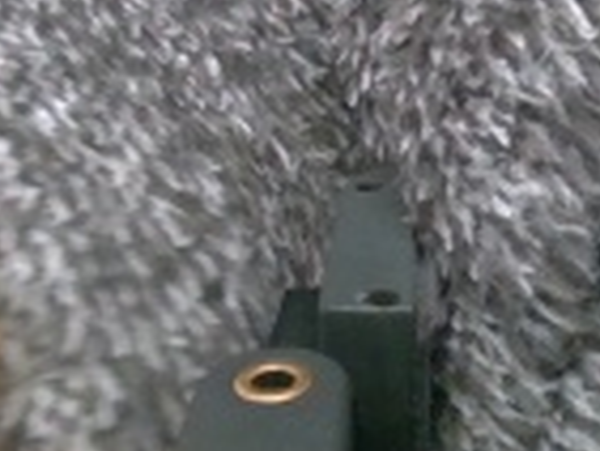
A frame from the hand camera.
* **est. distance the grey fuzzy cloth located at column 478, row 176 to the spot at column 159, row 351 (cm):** 4.0
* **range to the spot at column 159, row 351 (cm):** 10.5
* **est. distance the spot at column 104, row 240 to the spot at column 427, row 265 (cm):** 3.8
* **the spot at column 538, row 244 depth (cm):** 9.0
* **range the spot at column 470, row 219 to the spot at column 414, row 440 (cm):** 2.3
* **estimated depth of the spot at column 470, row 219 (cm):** 9.2
